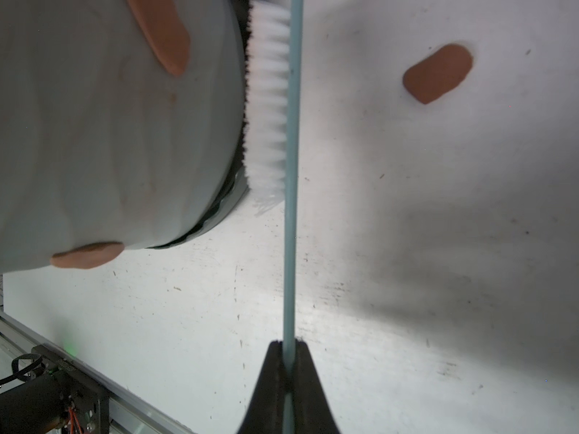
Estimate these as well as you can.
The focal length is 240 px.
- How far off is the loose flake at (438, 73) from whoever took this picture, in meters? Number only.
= 0.121
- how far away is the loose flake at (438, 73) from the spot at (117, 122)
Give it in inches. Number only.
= 5.6
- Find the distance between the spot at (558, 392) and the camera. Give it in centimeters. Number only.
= 10.8
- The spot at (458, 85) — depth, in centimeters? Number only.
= 11.8
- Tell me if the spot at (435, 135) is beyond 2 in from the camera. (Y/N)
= Y
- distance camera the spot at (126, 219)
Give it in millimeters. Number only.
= 104
